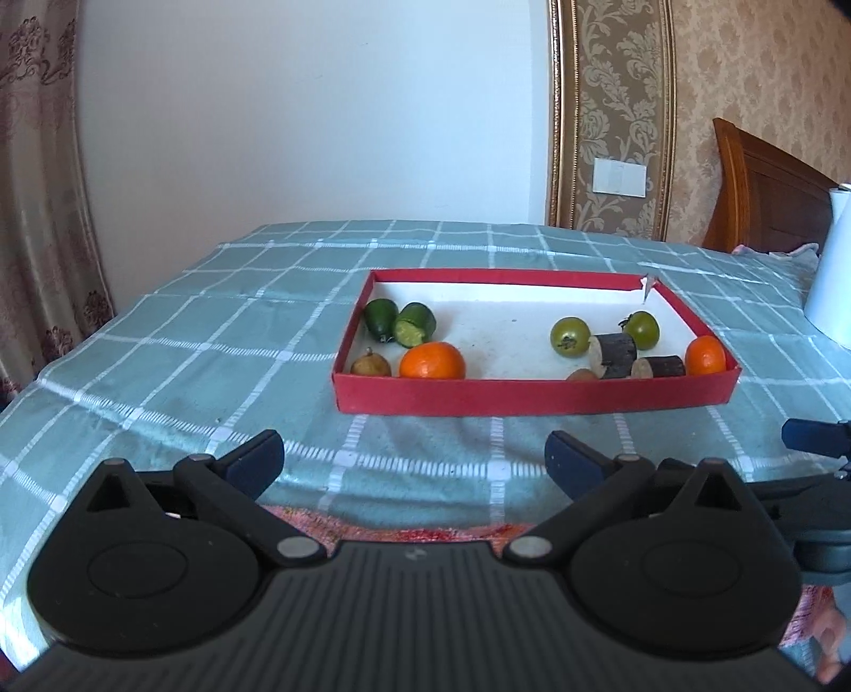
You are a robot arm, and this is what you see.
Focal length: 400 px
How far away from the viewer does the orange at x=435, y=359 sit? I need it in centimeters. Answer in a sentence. The orange at x=435, y=359 sits 25.0 centimeters from the camera.
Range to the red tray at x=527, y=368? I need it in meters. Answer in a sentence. Measured from the camera, the red tray at x=527, y=368 is 0.305 meters away.
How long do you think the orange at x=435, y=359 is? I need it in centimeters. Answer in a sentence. The true length of the orange at x=435, y=359, not its pixel size, is 4.0 centimeters.
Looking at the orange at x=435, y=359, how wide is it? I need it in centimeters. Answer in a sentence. In reality, the orange at x=435, y=359 is 2.3 centimeters wide.
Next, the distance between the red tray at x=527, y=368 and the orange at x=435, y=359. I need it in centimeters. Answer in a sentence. The direct distance between the red tray at x=527, y=368 and the orange at x=435, y=359 works out to 9.3 centimeters.
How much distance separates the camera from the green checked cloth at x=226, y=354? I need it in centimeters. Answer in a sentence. The z-distance from the camera to the green checked cloth at x=226, y=354 is 33.2 centimeters.
